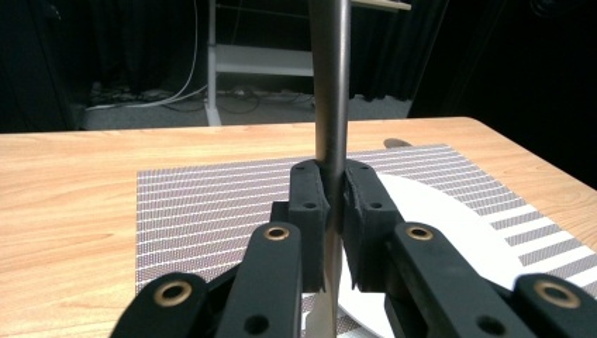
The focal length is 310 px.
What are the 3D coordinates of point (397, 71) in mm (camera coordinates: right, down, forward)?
(752, -750, 2324)

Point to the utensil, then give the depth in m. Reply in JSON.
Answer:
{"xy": [331, 85], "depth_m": 0.088}

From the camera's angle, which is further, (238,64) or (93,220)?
(238,64)

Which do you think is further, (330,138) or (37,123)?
(37,123)

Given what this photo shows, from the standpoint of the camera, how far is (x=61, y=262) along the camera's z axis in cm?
22.6

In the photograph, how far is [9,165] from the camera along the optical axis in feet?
0.977

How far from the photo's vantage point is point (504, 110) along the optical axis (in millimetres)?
1249

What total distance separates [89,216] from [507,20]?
1508 millimetres

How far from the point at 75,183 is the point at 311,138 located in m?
0.282

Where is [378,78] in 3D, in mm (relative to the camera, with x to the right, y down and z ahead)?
(597, -691, 2307)

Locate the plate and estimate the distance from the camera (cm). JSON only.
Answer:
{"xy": [438, 211], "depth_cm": 33.5}

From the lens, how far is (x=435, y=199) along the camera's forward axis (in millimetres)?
342

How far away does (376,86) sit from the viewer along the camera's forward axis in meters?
2.356

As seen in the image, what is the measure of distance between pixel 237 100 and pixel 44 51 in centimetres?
102.6

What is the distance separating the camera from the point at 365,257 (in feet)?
0.260

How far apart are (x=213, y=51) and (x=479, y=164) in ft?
4.715

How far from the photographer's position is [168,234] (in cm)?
26.3

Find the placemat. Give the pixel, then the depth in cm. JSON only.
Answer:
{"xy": [213, 197], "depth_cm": 30.8}

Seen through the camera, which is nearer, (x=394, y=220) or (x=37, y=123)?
(x=394, y=220)

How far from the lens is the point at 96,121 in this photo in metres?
1.492
